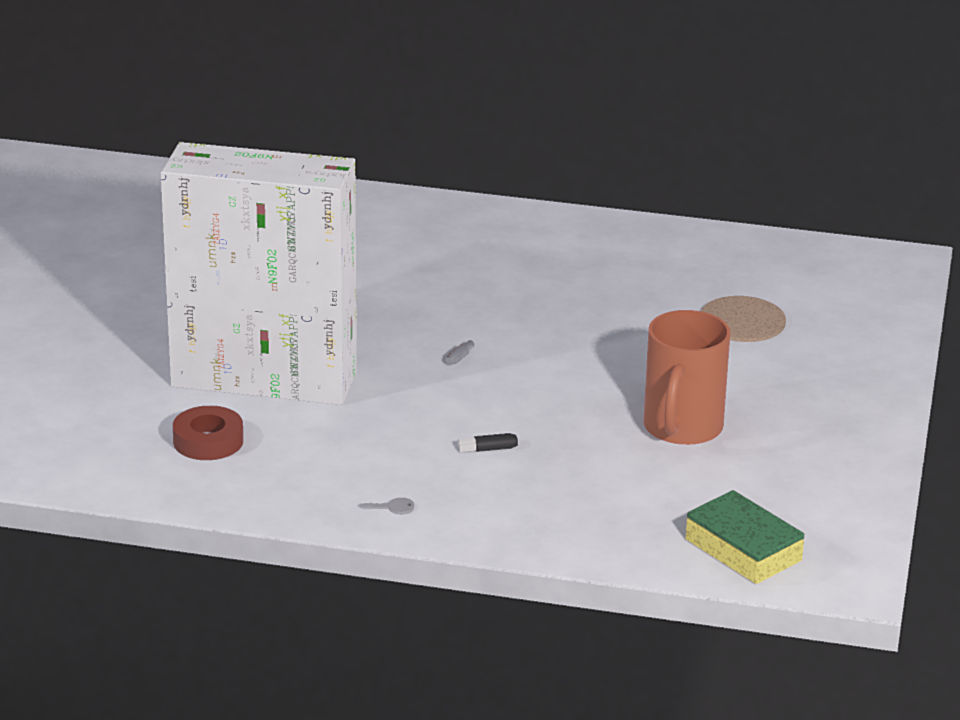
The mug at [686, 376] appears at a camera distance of 247 centimetres.
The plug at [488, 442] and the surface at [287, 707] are 106 centimetres apart.
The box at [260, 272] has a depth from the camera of 249 centimetres.
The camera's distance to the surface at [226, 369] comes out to 255 centimetres.
